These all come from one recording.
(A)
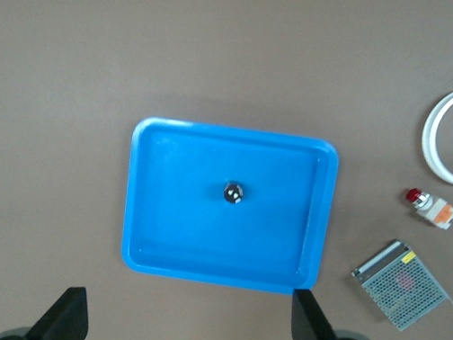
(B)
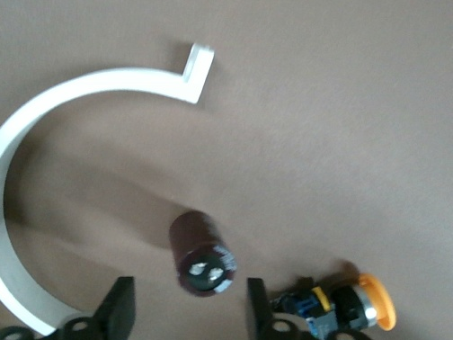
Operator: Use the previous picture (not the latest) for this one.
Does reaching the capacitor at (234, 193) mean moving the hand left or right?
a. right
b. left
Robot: a. right
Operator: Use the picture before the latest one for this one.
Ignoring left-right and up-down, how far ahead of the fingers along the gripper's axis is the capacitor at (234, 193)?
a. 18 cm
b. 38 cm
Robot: b. 38 cm
